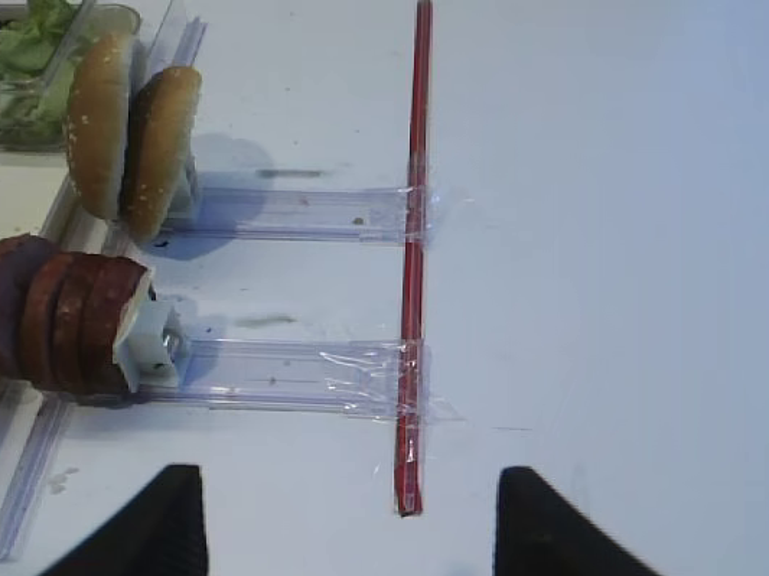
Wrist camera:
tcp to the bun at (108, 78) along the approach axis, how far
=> 0.235 m.
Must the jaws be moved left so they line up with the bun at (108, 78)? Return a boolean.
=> True
